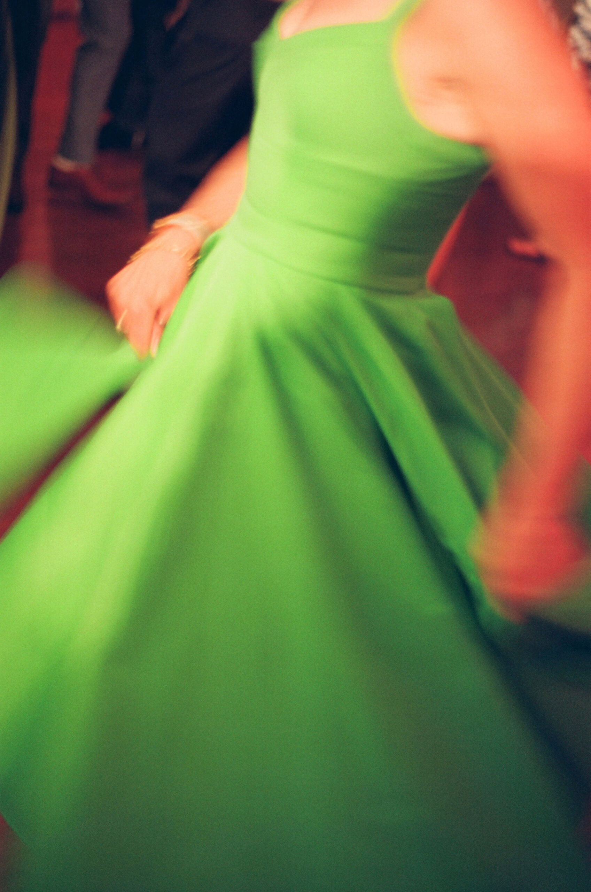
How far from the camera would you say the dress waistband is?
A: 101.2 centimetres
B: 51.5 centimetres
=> A
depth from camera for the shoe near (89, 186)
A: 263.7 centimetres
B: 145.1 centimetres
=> A
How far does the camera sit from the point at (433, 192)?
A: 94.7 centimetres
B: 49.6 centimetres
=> A
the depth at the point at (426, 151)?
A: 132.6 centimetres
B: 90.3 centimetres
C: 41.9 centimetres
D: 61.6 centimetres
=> B
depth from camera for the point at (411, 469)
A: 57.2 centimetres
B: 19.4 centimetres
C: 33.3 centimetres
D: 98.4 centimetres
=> D
